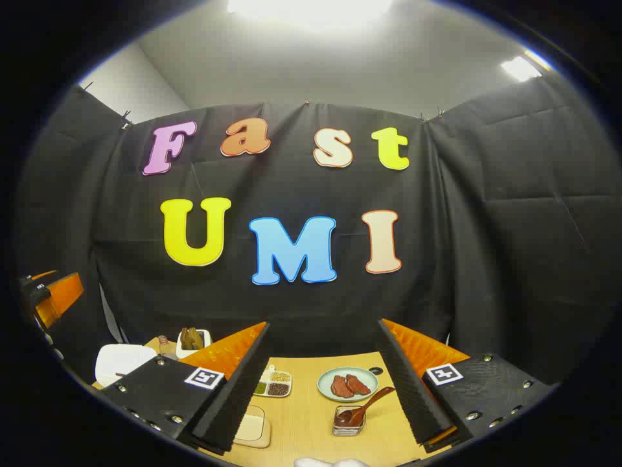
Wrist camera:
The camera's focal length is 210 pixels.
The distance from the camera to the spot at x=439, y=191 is eighty-seven centimetres.
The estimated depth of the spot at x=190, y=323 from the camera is seventy-three centimetres.
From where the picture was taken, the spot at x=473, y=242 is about sixty-nine centimetres away.
